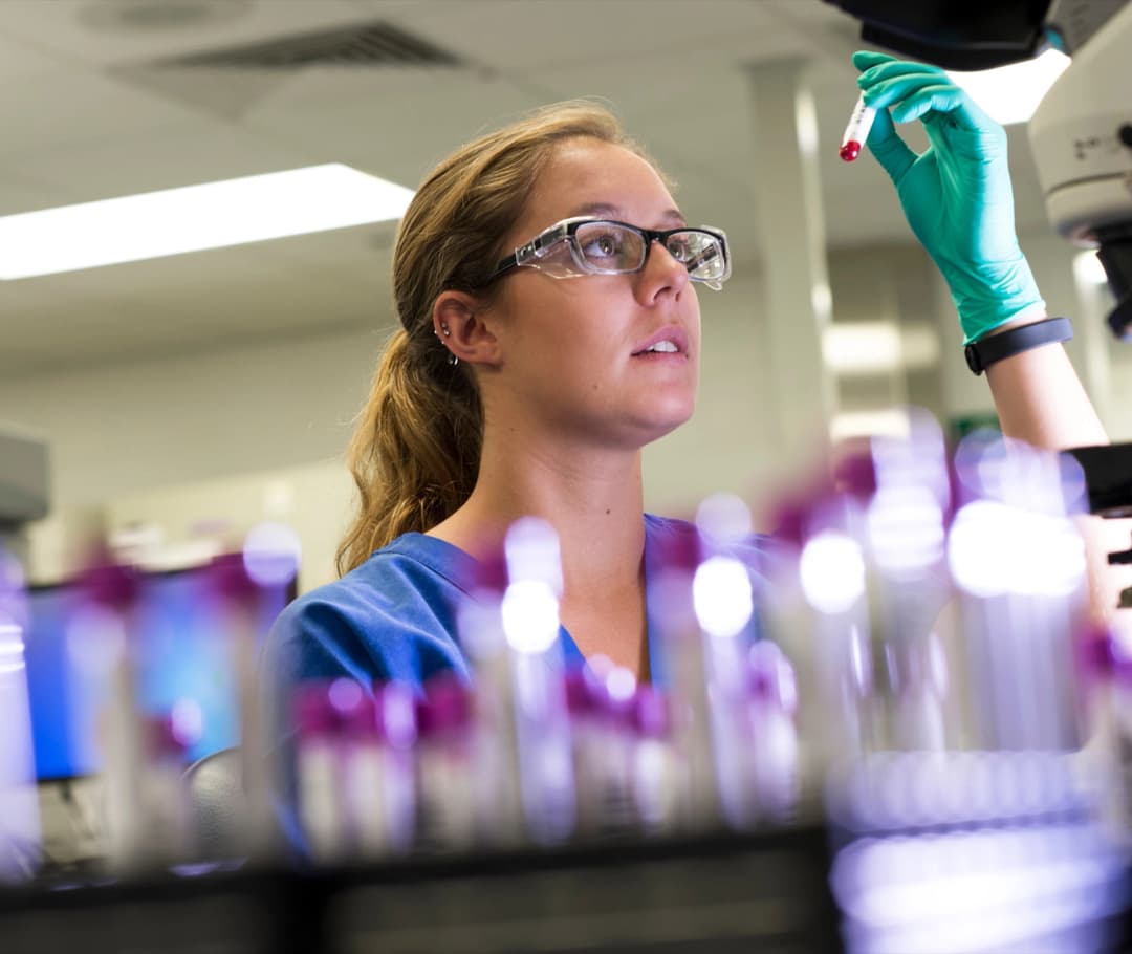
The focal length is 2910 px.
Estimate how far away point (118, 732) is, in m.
1.07
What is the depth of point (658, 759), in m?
1.03
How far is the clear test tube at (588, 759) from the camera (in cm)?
105.1
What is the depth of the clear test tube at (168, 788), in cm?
105.9
